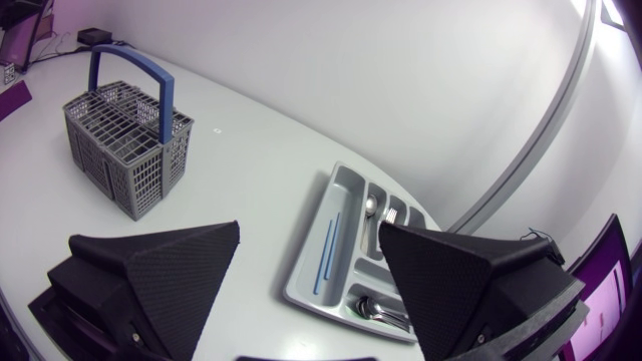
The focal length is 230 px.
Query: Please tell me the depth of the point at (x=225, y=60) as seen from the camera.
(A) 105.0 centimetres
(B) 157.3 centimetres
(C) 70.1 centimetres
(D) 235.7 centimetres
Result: (C)
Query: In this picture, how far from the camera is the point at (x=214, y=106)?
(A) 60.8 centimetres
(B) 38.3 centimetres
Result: (A)
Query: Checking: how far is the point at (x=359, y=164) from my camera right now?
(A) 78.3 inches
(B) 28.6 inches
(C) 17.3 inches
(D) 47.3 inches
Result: (B)
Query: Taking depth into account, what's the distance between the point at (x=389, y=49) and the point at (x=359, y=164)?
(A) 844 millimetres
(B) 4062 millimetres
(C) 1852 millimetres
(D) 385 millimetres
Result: (D)
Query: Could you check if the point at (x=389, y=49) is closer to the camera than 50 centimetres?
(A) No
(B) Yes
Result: (A)
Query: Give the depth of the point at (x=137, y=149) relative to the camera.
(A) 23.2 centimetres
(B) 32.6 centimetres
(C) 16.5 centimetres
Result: (A)
